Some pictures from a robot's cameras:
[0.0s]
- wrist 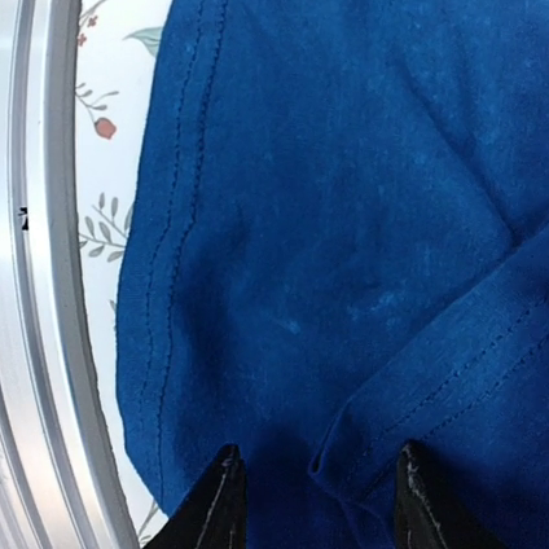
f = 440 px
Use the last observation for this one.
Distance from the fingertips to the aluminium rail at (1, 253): 5 in.
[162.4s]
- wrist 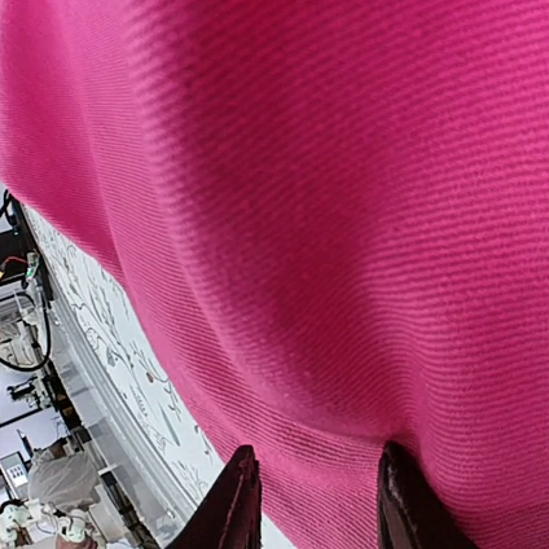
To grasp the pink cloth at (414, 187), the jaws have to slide right.
